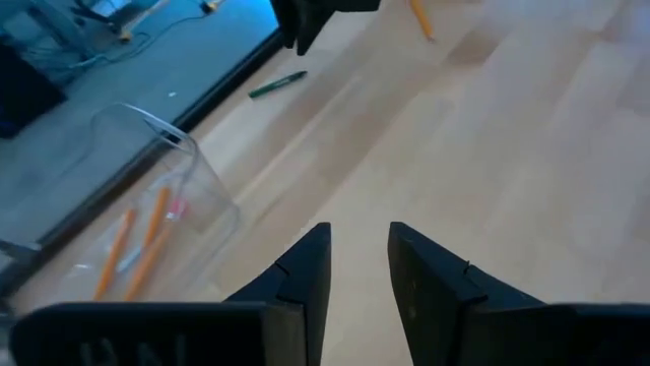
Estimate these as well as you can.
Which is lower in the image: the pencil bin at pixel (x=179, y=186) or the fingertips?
The fingertips are lower in the image.
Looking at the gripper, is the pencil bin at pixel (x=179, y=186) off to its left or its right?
Left for the pencil bin at pixel (x=179, y=186).
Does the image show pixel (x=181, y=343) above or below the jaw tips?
Pixel (x=181, y=343) appears below the jaw tips in the image.
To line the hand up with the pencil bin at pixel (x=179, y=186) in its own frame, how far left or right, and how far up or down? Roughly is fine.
You'd move 8 inches left and 3 inches down.
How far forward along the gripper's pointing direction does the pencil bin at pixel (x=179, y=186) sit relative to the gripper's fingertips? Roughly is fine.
Approximately 11 inches.
